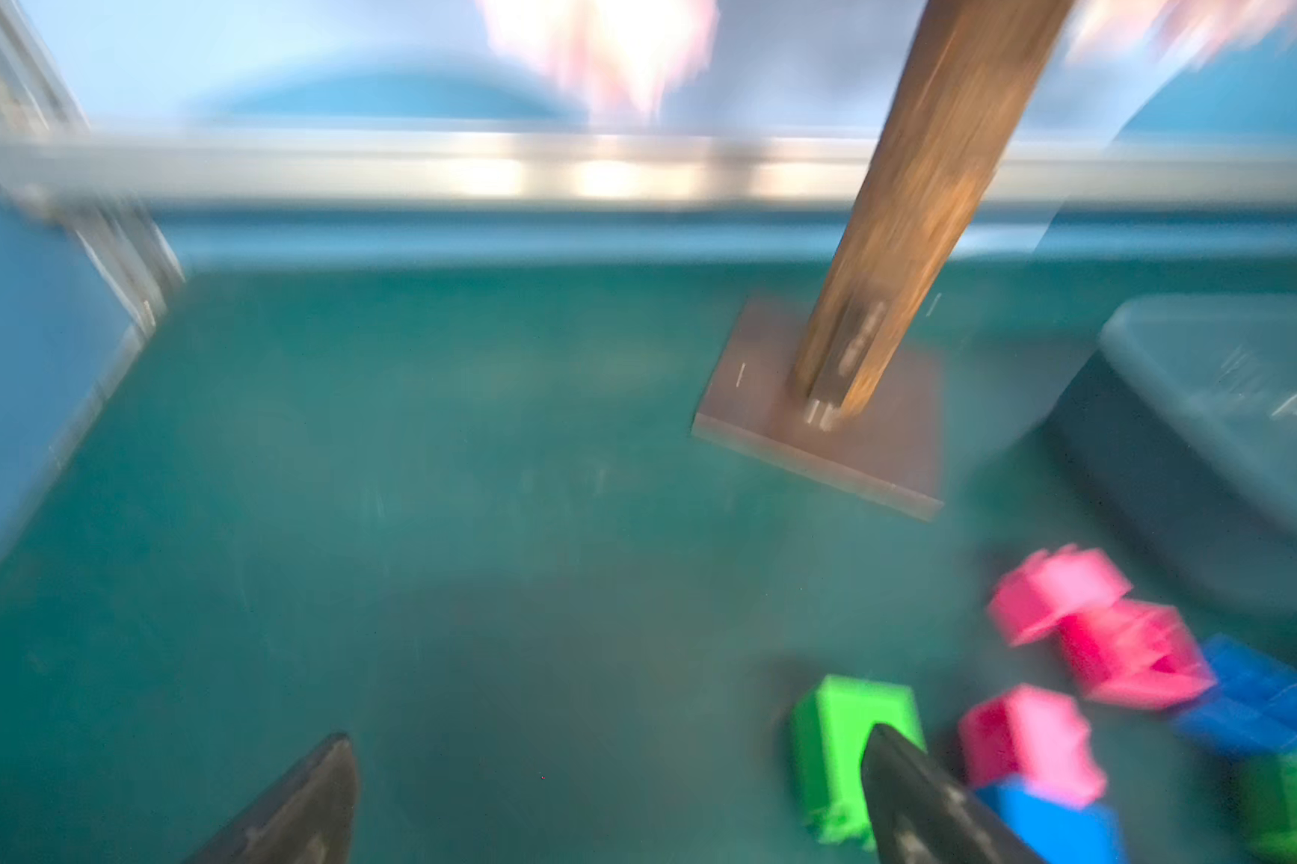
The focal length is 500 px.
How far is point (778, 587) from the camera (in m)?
0.237
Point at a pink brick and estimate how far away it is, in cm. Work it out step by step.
Location: (1028, 731)
Opposite edges: (1025, 787), (1045, 689)
Apparent size = √((1045 − 1025)² + (787 − 689)²) = 100 px
True size ≈ 3.3 cm
Distance = focal length × true size ÷ apparent size = 500 × 3.3 ÷ 100 = 16.5 cm
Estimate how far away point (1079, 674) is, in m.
0.220
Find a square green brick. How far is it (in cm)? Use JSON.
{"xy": [833, 719], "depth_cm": 17.7}
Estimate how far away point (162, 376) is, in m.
0.298
